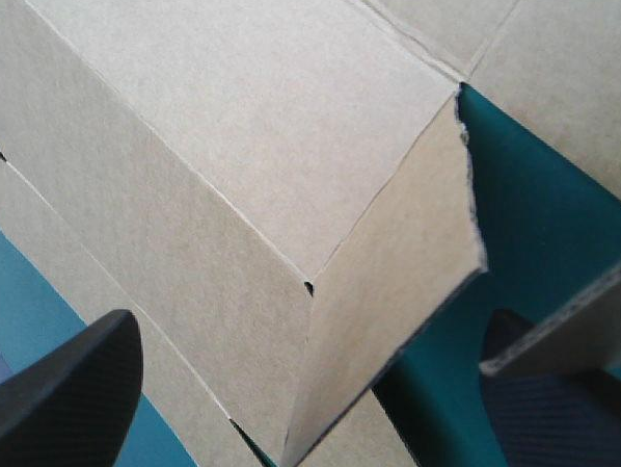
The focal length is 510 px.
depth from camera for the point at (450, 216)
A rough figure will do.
approximately 0.11 m
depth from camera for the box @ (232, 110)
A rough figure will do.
approximately 0.21 m
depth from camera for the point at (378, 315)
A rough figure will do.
approximately 0.12 m
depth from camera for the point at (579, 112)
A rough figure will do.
approximately 0.14 m
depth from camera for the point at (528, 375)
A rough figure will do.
approximately 0.10 m
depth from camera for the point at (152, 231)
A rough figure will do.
approximately 0.29 m
